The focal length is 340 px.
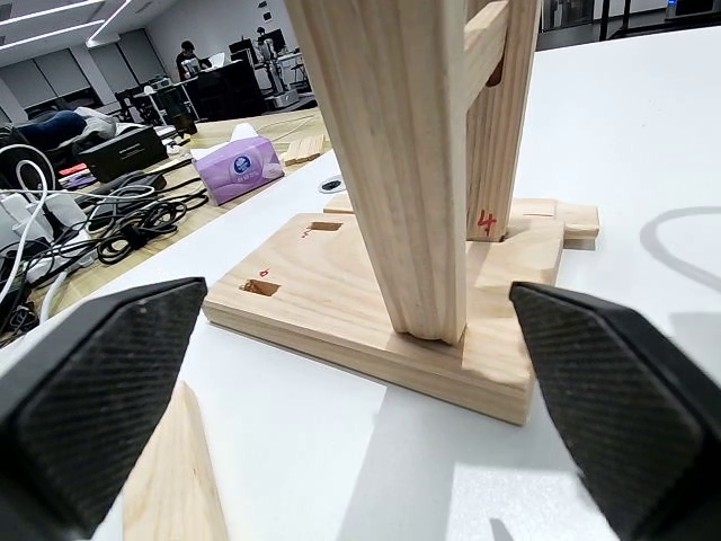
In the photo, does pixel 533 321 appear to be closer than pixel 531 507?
Yes

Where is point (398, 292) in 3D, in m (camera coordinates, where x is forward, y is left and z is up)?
(0.134, -0.015, -0.005)

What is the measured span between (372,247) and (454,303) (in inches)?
1.59

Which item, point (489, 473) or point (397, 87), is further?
point (489, 473)

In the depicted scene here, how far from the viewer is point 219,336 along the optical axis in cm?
26.7

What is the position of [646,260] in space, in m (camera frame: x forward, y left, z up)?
(0.216, -0.182, 0.012)

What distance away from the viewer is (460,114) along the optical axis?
0.089 metres

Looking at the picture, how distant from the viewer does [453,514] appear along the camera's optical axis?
133 mm

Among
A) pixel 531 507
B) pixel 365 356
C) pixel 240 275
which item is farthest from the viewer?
pixel 240 275

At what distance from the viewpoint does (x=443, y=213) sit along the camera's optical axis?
0.098 m

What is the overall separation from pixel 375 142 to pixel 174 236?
0.507 m

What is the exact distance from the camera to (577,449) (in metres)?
0.070

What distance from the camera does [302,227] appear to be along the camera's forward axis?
31.8 cm

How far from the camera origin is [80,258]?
0.496m

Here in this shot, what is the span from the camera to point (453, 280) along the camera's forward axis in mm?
119

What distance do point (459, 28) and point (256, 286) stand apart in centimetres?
22.0

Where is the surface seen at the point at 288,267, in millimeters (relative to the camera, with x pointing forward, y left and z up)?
(261, 54, 10)

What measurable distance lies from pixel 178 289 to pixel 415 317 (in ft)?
0.313

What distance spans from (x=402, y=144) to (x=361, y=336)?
0.114 metres

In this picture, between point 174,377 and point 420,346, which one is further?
point 420,346

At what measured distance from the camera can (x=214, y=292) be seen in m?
0.263

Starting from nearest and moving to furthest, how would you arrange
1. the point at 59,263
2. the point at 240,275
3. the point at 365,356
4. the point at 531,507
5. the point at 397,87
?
1. the point at 397,87
2. the point at 531,507
3. the point at 365,356
4. the point at 240,275
5. the point at 59,263
